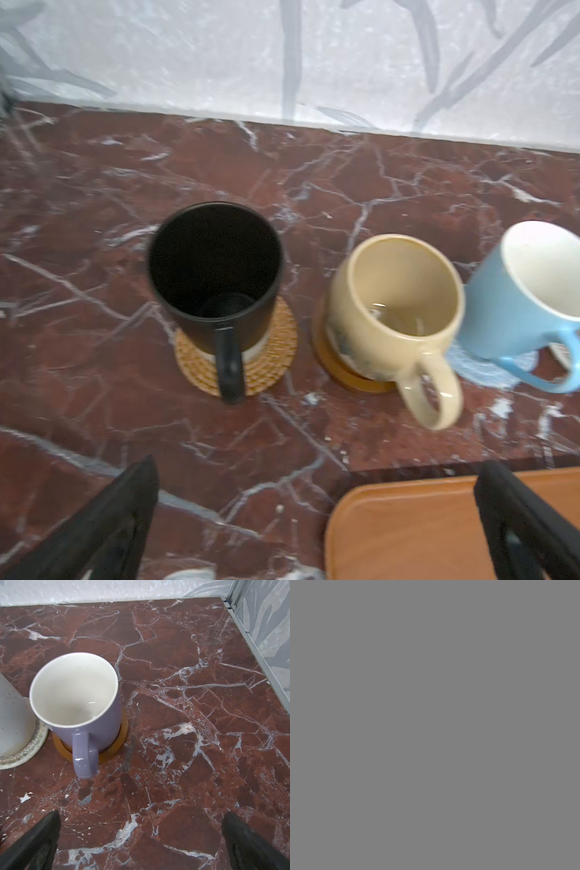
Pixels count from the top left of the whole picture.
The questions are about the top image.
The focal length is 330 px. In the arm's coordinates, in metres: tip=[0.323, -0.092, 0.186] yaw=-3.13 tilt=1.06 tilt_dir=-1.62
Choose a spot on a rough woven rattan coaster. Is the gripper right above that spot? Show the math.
Rough woven rattan coaster: pixel (272, 365)
Where the gripper would land: (286, 511)
Error right in the picture ≈ -0.017 m
Error up in the picture ≈ 0.101 m
Picture right, in the arm's axes = (cos(yaw), sin(yaw)) = (cos(-3.13), sin(-3.13)) = (-1.000, -0.012)
Picture up, in the arm's axes = (-sin(yaw), cos(yaw)) = (0.012, -1.000)
Move = error right × picture right + error up × picture up = -0.017 × (-1.000, -0.012) + 0.101 × (0.012, -1.000) = (0.018, -0.101) m
Goal = tip + move = (0.323, -0.092) + (0.018, -0.101) = (0.341, -0.193) m
Length of the move = √(0.018² + (-0.101)²) = 0.103 m
Lined up (within 0.02 m)? 0.103 ≥ 0.02, so no
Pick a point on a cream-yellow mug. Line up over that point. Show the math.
Cream-yellow mug: pixel (392, 306)
Where the gripper would land: (286, 511)
Error right in the picture ≈ 0.092 m
Error up in the picture ≈ 0.152 m
Picture right, in the arm's axes = (cos(yaw), sin(yaw)) = (cos(-3.13), sin(-3.13)) = (-1.000, -0.012)
Picture up, in the arm's axes = (-sin(yaw), cos(yaw)) = (0.012, -1.000)
Move = error right × picture right + error up × picture up = 0.092 × (-1.000, -0.012) + 0.152 × (0.012, -1.000) = (-0.090, -0.153) m
Goal = tip + move = (0.323, -0.092) + (-0.090, -0.153) = (0.233, -0.245) m
Length of the move = √((-0.090)² + (-0.153)²) = 0.178 m
Lined up to begin with (within 0.02 m)? 0.178 ≥ 0.02, so no
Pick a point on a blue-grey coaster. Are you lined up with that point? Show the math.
Blue-grey coaster: pixel (472, 369)
Where the gripper would land: (286, 511)
Error right in the picture ≈ 0.171 m
Error up in the picture ≈ 0.106 m
Picture right, in the arm's axes = (cos(yaw), sin(yaw)) = (cos(-3.13), sin(-3.13)) = (-1.000, -0.012)
Picture up, in the arm's axes = (-sin(yaw), cos(yaw)) = (0.012, -1.000)
Move = error right × picture right + error up × picture up = 0.171 × (-1.000, -0.012) + 0.106 × (0.012, -1.000) = (-0.170, -0.108) m
Goal = tip + move = (0.323, -0.092) + (-0.170, -0.108) = (0.153, -0.200) m
Length of the move = √((-0.170)² + (-0.108)²) = 0.201 m
Lined up (within 0.02 m)? 0.201 ≥ 0.02, so no
